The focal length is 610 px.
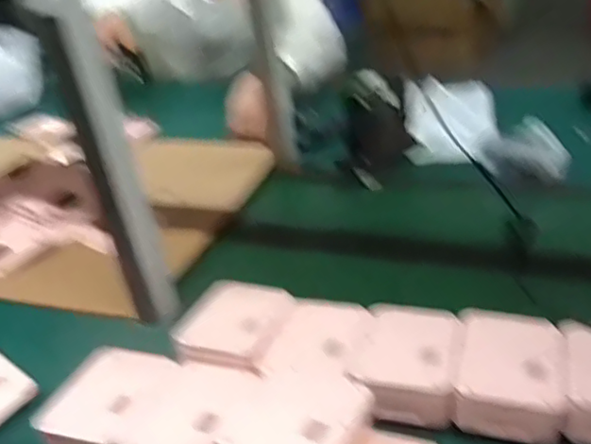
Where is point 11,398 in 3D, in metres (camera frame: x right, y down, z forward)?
(-0.325, 0.203, 0.700)

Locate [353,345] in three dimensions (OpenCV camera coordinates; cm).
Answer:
(6.1, 12.9, 63.3)

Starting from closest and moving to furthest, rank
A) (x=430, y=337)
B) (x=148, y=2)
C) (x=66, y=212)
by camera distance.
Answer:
(x=430, y=337), (x=66, y=212), (x=148, y=2)

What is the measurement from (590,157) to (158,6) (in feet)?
3.363

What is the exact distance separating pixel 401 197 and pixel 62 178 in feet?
1.898

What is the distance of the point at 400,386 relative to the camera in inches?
22.16

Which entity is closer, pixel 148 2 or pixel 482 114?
pixel 482 114

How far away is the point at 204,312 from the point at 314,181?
1.650 ft

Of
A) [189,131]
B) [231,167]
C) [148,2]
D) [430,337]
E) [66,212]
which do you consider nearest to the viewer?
[430,337]

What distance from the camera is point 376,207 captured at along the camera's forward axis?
112.9 cm

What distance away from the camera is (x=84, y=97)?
63.1 cm

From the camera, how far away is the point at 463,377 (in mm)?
560

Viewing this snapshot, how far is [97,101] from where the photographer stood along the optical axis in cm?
63.7

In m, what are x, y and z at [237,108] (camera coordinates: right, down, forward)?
(-0.108, -0.210, 1.173)

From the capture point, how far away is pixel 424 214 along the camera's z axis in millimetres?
1091

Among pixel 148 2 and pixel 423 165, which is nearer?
pixel 423 165

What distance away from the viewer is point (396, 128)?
1.059 meters

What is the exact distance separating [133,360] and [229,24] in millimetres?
1024

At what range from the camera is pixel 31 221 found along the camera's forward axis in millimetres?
1002

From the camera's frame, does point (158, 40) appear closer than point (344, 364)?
No

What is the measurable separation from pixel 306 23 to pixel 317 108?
19.2cm

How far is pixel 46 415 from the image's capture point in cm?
60.4

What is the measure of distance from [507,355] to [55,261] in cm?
67.1
